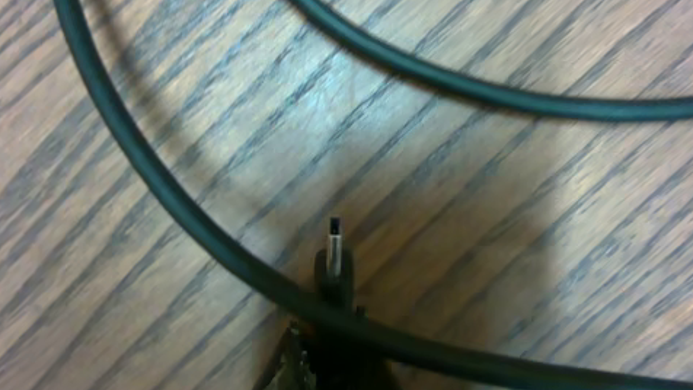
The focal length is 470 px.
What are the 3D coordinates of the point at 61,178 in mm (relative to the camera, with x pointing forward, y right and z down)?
(107, -65, -4)

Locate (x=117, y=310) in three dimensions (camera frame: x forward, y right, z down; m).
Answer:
(0.107, -0.052, 0.026)

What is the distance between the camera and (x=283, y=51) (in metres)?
0.105

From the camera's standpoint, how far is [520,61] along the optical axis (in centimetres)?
10.2

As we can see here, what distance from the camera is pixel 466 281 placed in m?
0.103

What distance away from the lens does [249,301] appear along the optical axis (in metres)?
0.105

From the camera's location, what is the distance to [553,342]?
0.102 meters

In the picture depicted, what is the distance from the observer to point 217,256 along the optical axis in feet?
0.317

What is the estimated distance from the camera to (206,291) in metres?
0.106

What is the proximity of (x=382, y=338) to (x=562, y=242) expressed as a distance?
44mm

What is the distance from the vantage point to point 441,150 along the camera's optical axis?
0.338 feet

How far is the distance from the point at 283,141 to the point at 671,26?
0.088m

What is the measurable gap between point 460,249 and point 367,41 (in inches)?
1.93

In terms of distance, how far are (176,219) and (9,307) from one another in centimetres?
4.9

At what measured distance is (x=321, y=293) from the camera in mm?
100

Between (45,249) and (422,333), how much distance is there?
87mm

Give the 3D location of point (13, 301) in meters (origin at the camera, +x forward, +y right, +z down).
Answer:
(0.108, -0.077, 0.025)

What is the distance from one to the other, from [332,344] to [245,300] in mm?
26
